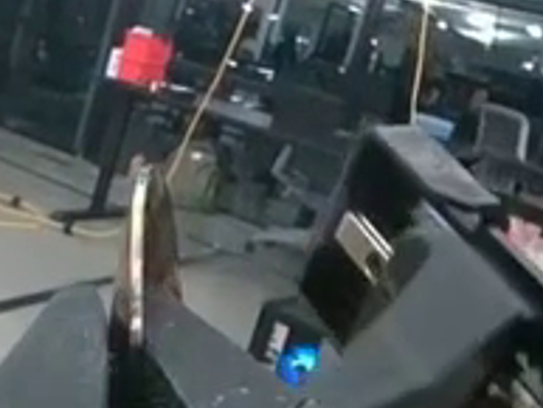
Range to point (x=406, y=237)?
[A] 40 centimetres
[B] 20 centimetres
B
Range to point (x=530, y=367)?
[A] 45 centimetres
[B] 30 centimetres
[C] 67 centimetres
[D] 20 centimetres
D
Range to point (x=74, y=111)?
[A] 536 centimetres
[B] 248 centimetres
A
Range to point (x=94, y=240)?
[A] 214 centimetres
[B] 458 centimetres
B
